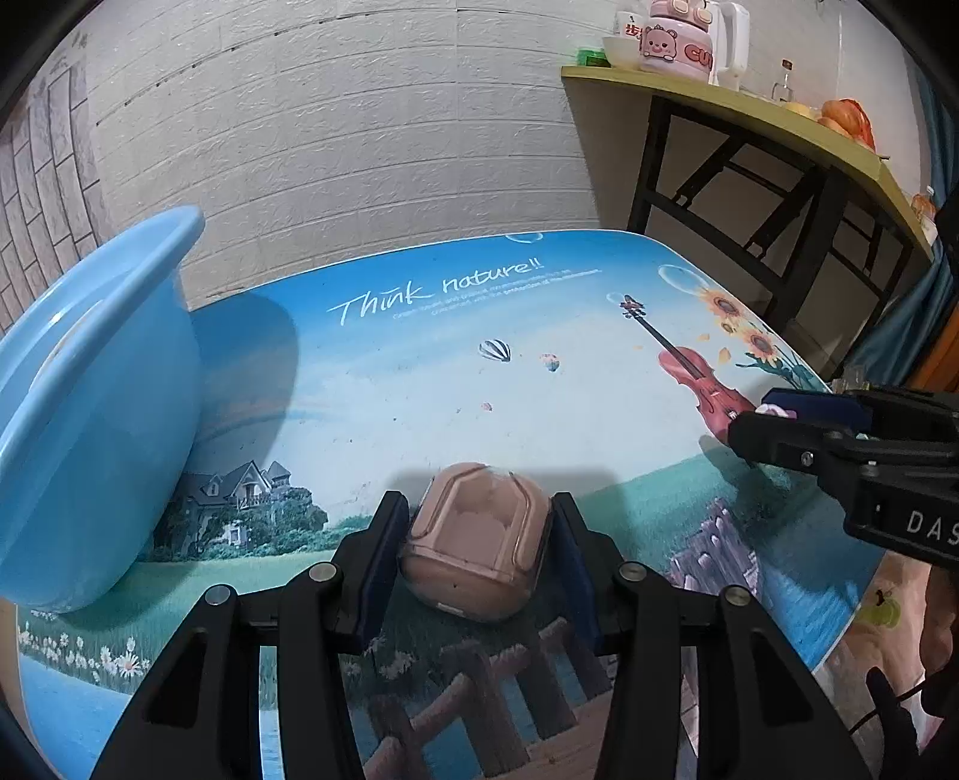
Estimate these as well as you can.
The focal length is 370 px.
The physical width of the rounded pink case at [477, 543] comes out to 0.038 m.
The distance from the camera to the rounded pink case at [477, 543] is 0.096 m.
